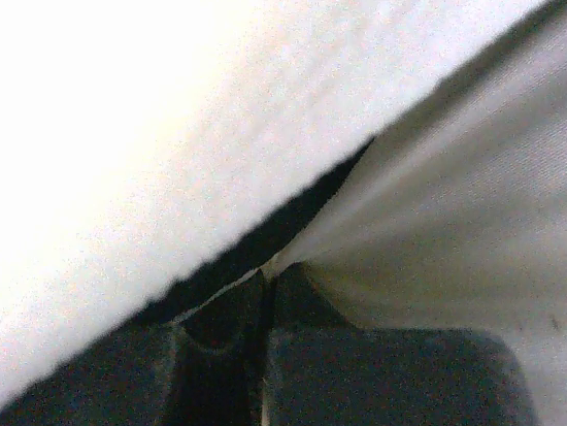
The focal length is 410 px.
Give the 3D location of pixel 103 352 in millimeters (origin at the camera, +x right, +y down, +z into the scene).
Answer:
(-15, 11, 33)

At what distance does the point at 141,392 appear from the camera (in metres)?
0.03

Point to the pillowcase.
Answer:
(167, 118)

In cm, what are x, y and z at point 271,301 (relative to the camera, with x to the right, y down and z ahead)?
(-0.3, 2.2, 10.0)

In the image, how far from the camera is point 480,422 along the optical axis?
0.03 metres

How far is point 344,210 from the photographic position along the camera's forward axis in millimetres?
104

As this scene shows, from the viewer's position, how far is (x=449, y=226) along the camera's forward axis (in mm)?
109

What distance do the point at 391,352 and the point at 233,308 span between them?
0.06m

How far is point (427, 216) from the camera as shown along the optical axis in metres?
0.11

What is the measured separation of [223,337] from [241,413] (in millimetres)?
13

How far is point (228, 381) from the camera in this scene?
0.05m

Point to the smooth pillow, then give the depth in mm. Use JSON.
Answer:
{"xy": [497, 200], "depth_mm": 103}

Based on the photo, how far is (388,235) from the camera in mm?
110

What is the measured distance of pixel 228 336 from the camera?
0.07 m
